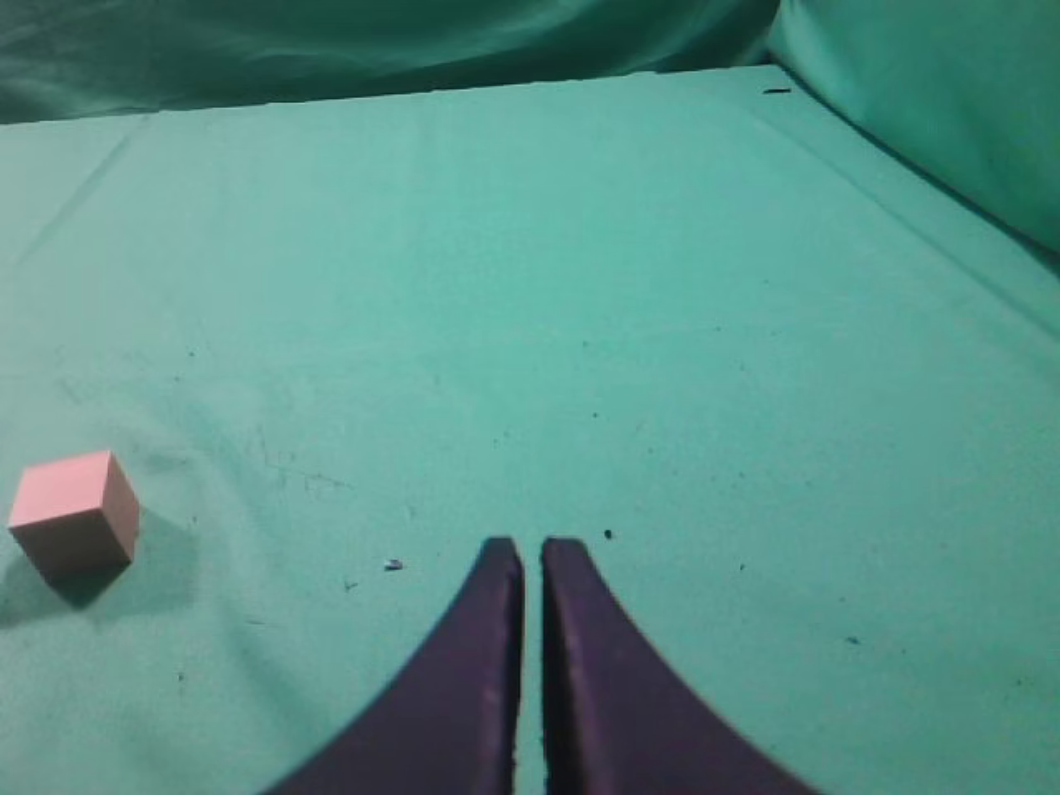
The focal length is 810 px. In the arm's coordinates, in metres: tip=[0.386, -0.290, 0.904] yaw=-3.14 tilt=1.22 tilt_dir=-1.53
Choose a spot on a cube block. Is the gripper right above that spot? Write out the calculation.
Cube block: pixel (77, 515)
Going straight down, the gripper lands: below the picture
Offset right in the picture ≈ -0.146 m
Offset up in the picture ≈ 0.082 m
Picture right, in the arm's axes = (cos(yaw), sin(yaw)) = (cos(-3.14), sin(-3.14)) = (-1.000, -0.002)
Picture up, in the arm's axes = (-sin(yaw), cos(yaw)) = (0.002, -1.000)
Move = offset right * picture right + offset up * picture up = -0.146 * (-1.000, -0.002) + 0.082 * (0.002, -1.000) = (0.146, -0.082) m
Goal = tip + move = (0.386, -0.290) + (0.146, -0.082) = (0.532, -0.372) m
Length of the move = sqrt(0.146^2 + (-0.082)^2) = 0.167 m
Lined up (within 0.02 m)? 0.167 >= 0.02, so no
